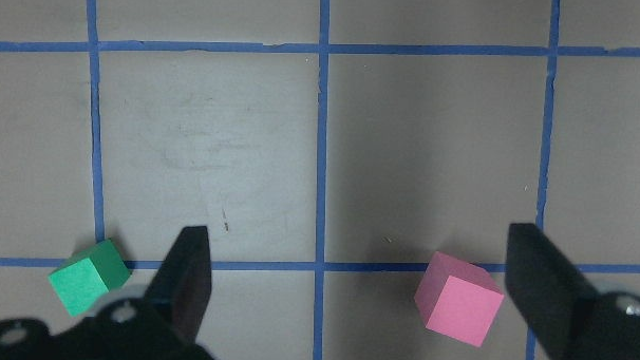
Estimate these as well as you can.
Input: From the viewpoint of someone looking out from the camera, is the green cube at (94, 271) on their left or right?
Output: Left
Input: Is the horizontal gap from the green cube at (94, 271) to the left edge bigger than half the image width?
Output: No
